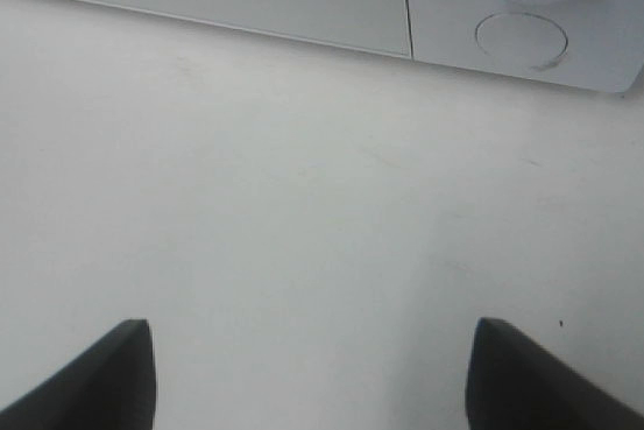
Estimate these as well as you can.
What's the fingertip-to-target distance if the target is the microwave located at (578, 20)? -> Approx. 17.0 centimeters
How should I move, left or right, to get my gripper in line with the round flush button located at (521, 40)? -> Right
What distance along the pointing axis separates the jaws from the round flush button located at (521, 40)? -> Approx. 14.1 centimeters
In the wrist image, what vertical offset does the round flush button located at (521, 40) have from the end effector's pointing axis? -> 5.2 centimeters up
